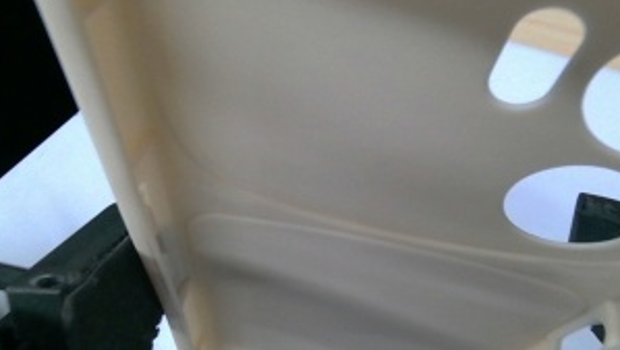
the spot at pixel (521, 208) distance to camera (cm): 25
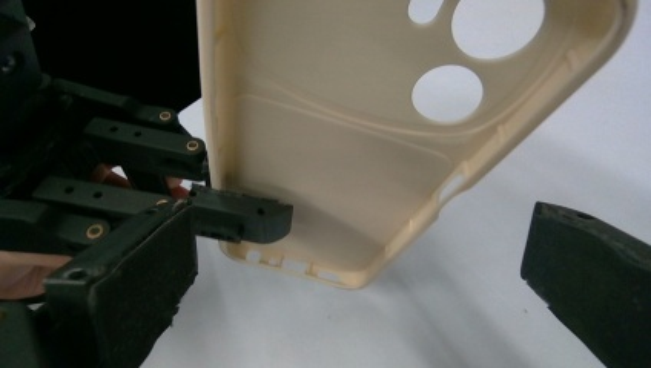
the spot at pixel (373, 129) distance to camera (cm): 10
